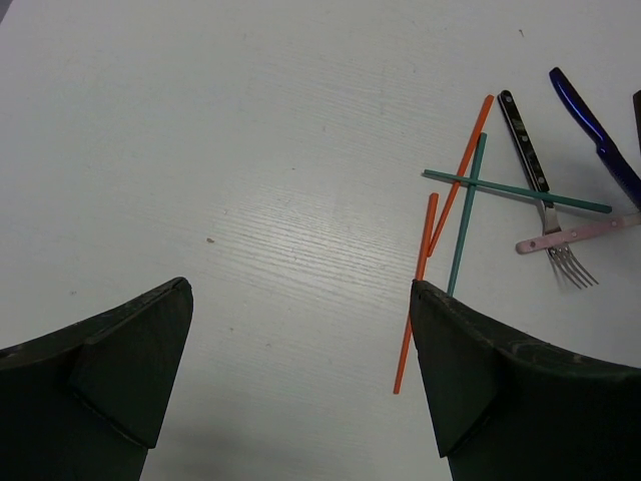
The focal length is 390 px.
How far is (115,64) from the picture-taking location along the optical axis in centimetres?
37.2

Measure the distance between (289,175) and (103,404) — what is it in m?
0.298

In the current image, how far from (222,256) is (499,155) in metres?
0.291

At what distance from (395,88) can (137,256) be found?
296 millimetres

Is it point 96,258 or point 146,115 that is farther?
point 146,115

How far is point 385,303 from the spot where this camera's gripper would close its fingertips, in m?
0.219

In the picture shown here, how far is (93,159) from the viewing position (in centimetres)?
35.1

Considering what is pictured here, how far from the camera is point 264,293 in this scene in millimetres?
344

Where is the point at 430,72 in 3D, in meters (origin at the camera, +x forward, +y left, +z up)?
(0.408, -0.122, 0.179)

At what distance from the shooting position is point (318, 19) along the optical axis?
0.407 m

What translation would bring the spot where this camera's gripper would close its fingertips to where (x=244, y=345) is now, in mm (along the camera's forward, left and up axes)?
(184, 52, -69)

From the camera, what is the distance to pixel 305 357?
33.7 cm

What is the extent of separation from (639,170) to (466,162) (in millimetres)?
197

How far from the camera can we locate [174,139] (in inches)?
14.30

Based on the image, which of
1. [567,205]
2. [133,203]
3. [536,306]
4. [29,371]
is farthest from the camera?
[567,205]

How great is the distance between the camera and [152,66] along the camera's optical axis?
0.376 meters

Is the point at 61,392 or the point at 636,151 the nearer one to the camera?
the point at 61,392

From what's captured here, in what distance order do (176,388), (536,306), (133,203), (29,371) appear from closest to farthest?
1. (29,371)
2. (176,388)
3. (133,203)
4. (536,306)

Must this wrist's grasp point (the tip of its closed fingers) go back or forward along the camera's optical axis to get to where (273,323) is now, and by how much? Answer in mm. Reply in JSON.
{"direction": "forward", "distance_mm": 190}

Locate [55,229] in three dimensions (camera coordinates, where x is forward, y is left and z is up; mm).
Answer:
(335, 222, 12)

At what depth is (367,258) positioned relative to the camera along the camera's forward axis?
0.361 meters

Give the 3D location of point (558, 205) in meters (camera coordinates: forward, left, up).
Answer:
(0.394, -0.248, 0.039)

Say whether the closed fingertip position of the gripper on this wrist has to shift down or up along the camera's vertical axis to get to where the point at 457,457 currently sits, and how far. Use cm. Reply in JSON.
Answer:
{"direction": "down", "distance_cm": 3.8}

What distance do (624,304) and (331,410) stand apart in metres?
0.305

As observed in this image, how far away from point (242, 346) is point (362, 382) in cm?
10.7

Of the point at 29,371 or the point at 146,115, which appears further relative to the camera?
the point at 146,115

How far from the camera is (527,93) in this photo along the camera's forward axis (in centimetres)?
41.7
